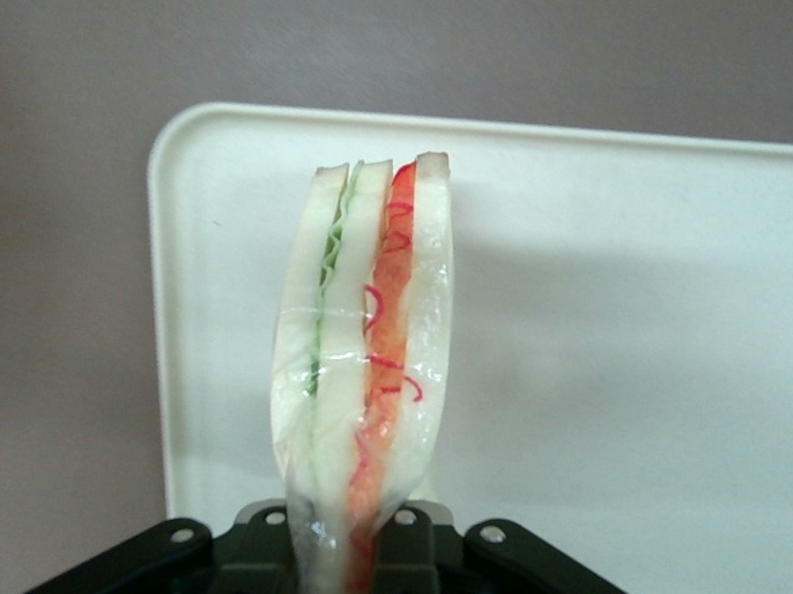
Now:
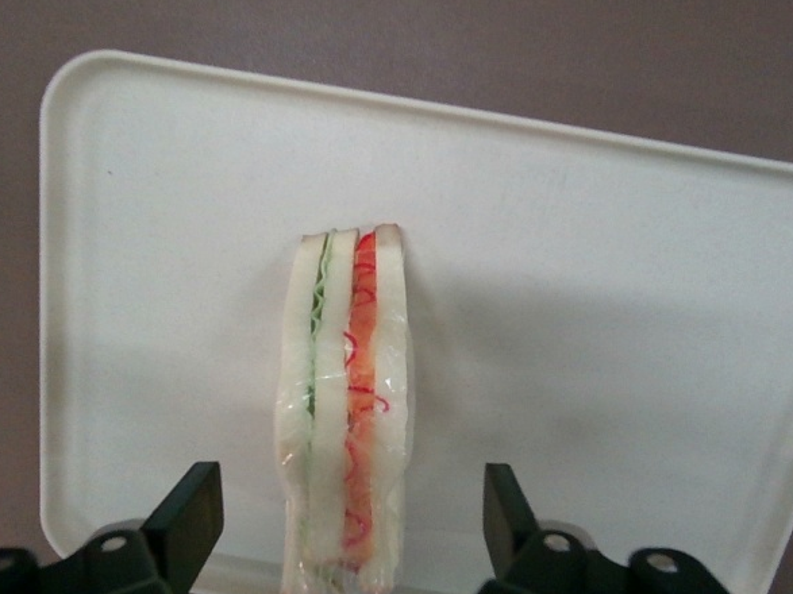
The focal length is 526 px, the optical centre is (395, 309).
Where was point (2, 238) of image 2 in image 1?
[114, 296]
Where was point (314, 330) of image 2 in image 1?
moved
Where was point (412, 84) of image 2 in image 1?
[523, 105]
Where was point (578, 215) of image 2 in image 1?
[703, 223]
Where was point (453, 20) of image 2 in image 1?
[563, 35]
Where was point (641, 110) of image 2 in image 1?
[768, 107]
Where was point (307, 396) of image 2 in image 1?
moved
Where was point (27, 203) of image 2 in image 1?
[137, 260]
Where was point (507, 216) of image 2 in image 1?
[627, 231]
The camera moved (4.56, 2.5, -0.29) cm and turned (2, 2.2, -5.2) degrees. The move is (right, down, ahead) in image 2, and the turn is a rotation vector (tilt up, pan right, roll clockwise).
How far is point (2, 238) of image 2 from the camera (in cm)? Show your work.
Same point in image 1: (114, 296)
Lens distortion: small
With the camera's turn undone = (114, 296) rotated by (-2, -2.2, 5.2) degrees = (89, 287)
Disparity in x = 89 - 2 = 87 px
Pixels from centre = 89 - 395 = -306 px
Depth = (focal length * move right - pixels from centre * move ahead) / disparity = (526 * 4.56 - (-306) * (-0.29)) / 87 = (2398.56 - 88.74) / 87 = 2309.82 / 87 = 26.5 cm
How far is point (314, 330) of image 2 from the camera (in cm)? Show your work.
Same point in image 1: it moved, so can't triangulate
Estimated depth: about 19.8 cm
